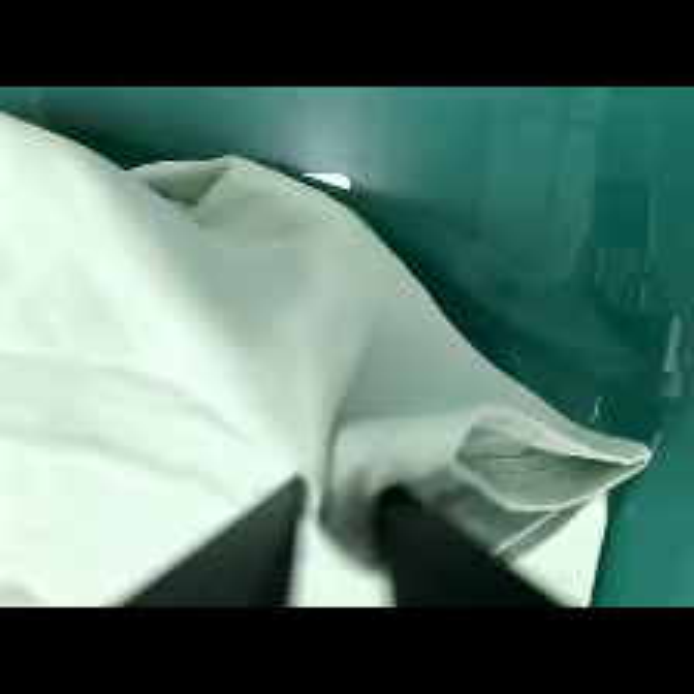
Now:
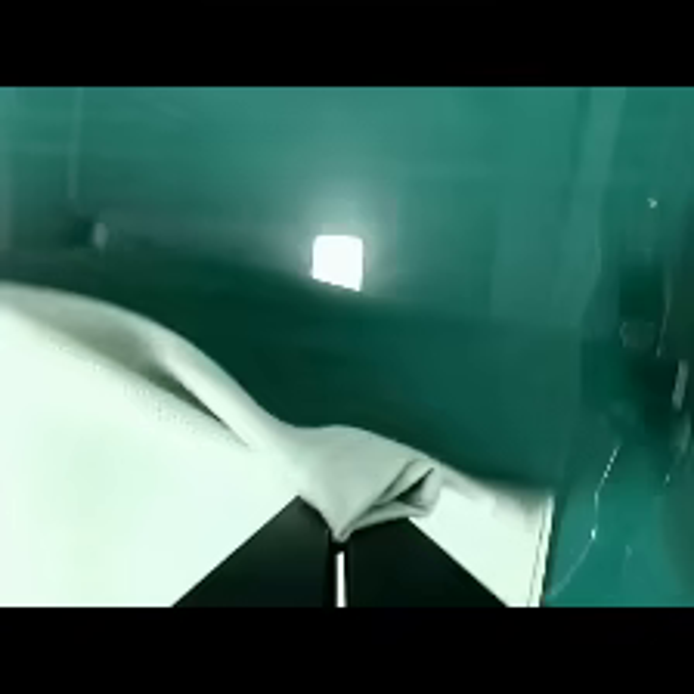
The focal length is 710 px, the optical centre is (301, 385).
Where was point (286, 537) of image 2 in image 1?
on the gripper
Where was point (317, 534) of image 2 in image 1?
on the gripper
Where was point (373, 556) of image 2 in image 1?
on the gripper
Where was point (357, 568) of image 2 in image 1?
on the gripper
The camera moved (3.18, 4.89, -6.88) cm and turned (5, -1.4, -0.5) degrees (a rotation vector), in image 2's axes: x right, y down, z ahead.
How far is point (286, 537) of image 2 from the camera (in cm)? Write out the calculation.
In image 1: it moves with the camera, so can't triangulate
Depth by eye ≈ 12.8 cm
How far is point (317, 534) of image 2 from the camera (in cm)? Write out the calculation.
In image 1: it moves with the camera, so can't triangulate
Depth by eye ≈ 13.0 cm
